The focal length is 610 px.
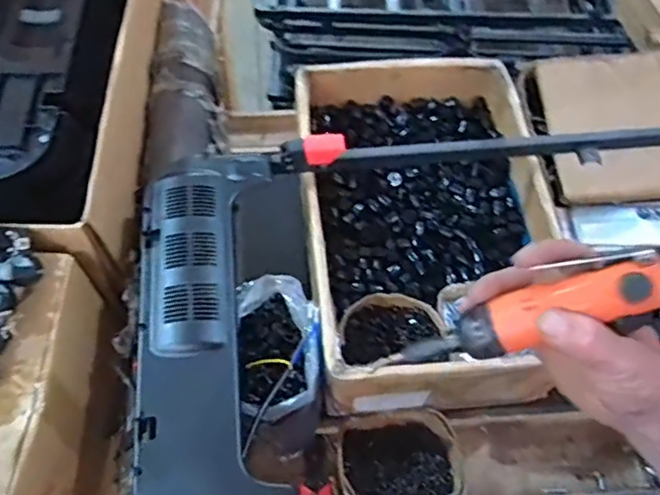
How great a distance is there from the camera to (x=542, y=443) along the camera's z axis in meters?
0.92

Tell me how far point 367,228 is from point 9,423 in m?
0.57

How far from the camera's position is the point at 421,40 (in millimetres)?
1718

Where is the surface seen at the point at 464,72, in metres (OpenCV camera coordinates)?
(0.227, -0.296, 1.043)

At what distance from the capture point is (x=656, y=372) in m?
0.41

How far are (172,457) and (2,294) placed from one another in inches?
9.93

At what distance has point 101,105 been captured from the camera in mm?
818

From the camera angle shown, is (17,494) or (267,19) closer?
(17,494)

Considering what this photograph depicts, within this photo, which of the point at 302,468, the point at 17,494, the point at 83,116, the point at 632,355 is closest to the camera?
the point at 632,355

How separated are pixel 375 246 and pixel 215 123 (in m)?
0.31

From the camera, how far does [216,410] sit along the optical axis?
670 millimetres

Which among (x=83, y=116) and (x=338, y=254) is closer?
(x=83, y=116)

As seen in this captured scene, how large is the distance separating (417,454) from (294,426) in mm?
180

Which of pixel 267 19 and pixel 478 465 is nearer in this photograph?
pixel 478 465

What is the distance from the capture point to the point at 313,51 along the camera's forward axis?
1671 millimetres

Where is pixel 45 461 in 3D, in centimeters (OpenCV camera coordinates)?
(-30.6, 23.0, 64.7)

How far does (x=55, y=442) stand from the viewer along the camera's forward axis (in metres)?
0.67

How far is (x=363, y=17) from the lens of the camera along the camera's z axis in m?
1.70

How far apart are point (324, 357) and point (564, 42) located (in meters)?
1.37

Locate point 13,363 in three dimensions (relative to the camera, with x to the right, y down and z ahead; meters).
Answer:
(-0.347, 0.127, 0.661)

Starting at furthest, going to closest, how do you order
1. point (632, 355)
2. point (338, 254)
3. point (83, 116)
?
point (338, 254) > point (83, 116) > point (632, 355)

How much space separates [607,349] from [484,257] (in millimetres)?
557

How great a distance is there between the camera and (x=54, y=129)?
758 millimetres
